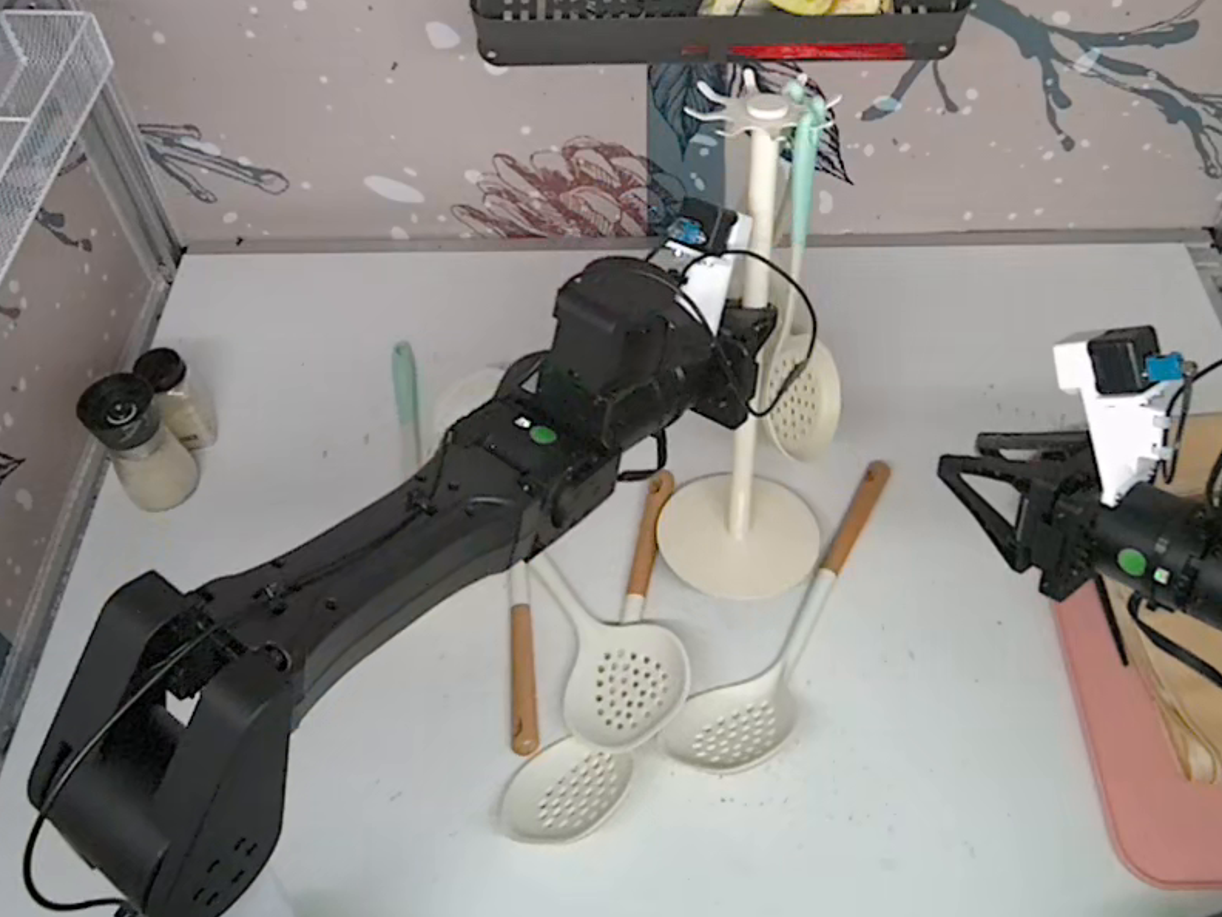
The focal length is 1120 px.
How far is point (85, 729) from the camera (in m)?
0.470
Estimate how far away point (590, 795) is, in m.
0.835
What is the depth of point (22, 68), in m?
0.944
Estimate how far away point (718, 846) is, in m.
0.839
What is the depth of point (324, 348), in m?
1.145
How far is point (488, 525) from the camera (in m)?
0.574
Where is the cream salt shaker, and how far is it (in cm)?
(189, 423), 102.7 cm
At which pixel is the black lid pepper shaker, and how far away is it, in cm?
(118, 409), 95.7 cm
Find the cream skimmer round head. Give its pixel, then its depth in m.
(576, 786), 0.848 m
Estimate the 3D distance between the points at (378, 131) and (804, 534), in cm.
59.8
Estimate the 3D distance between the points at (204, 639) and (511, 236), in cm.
83.4
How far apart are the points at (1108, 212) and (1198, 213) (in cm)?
9.6
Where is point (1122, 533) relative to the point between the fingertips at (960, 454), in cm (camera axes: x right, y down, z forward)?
6.0, 3.2, -9.5
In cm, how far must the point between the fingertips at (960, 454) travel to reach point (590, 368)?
24.3
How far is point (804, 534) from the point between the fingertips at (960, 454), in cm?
29.3
